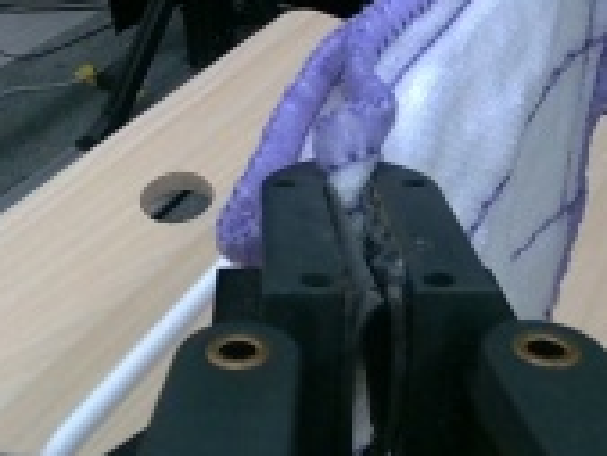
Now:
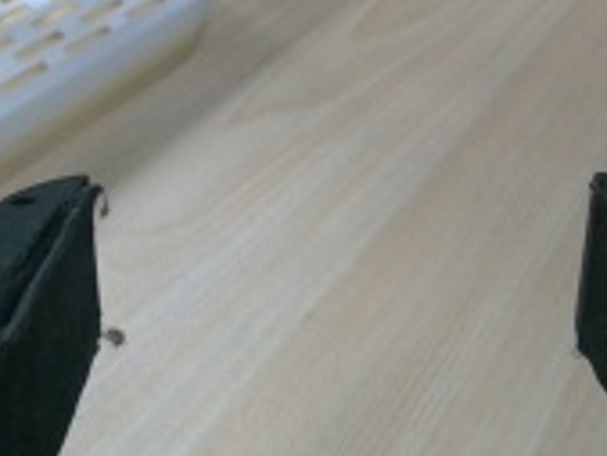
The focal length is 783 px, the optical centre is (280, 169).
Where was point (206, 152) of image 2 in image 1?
out of view
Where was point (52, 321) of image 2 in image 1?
on the gripper
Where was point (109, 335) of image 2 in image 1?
out of view
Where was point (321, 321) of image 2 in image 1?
out of view
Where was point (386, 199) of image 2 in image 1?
out of view
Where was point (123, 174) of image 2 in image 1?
out of view
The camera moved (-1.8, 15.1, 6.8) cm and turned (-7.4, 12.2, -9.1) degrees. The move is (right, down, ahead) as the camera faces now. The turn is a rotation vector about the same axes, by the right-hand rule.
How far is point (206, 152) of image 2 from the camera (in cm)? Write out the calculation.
Match in image 1: out of view, so can't triangulate
Depth by eye: about 28.4 cm
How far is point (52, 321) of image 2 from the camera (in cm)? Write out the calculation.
Match in image 1: it moves with the camera, so can't triangulate
Depth by eye: about 8.0 cm
